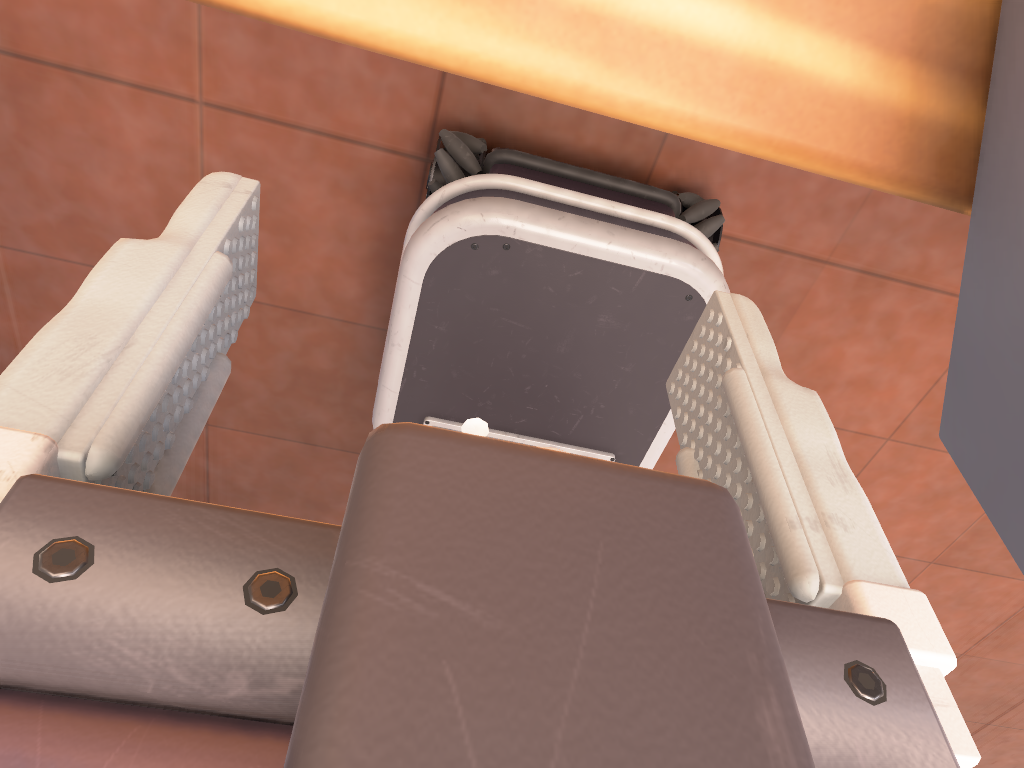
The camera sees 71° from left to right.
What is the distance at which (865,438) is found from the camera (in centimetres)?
130.9

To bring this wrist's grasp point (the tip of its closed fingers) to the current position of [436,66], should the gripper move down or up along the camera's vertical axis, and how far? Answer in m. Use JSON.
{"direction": "up", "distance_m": 0.077}

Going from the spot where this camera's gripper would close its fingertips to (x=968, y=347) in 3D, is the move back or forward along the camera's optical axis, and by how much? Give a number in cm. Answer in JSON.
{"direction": "forward", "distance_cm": 10.2}

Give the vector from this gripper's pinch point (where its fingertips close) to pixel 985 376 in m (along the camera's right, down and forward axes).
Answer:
(0.170, 0.017, 0.094)

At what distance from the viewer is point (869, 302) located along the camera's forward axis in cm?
112.1

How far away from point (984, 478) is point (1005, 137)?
0.125 metres

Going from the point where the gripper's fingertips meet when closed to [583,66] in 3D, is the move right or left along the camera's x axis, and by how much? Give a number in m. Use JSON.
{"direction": "right", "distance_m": 0.027}

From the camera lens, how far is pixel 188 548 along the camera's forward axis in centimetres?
6.7

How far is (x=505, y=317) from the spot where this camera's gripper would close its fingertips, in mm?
698

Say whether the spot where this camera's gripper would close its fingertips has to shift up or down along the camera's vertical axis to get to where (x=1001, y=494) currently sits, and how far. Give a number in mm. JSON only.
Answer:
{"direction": "down", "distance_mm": 59}

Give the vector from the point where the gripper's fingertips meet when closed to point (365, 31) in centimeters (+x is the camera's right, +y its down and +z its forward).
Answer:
(-3.7, -8.3, 5.5)

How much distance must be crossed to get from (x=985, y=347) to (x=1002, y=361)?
1.1 cm

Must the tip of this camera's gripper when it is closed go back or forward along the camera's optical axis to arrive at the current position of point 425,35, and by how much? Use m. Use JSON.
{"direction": "forward", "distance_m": 0.054}

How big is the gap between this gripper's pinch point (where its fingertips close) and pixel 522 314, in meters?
0.695

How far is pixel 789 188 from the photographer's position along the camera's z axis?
3.288ft

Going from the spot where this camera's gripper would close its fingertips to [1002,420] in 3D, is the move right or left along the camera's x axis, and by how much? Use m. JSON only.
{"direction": "right", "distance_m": 0.172}

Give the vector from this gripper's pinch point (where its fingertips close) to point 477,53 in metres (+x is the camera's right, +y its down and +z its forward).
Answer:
(-0.004, -0.078, 0.057)

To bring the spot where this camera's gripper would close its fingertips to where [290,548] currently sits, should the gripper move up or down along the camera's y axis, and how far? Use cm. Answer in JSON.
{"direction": "down", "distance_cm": 3.6}

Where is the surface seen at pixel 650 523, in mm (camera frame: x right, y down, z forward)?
(10, 11, 55)
